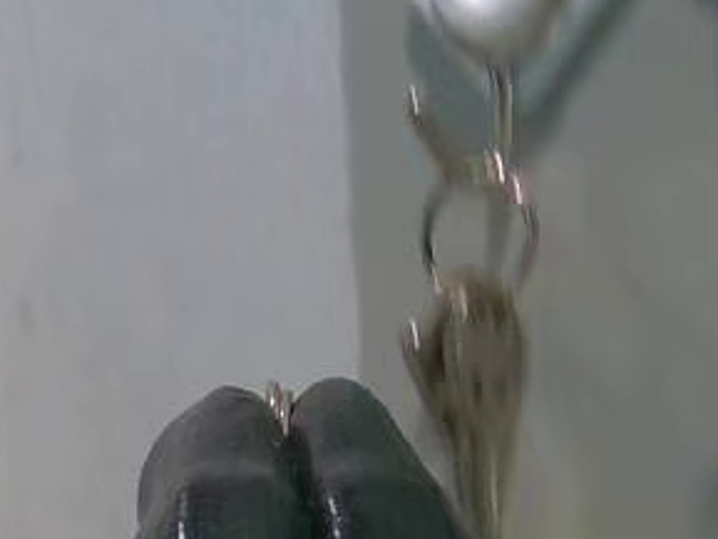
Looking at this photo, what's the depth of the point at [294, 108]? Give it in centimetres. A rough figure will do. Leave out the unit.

21

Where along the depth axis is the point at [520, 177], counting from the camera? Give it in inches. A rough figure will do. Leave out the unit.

6

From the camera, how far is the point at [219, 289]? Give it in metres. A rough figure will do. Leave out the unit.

0.24

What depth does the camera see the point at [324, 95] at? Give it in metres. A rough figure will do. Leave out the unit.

0.20

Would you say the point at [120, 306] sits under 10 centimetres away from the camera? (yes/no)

no

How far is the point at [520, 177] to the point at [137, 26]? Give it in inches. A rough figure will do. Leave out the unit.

6

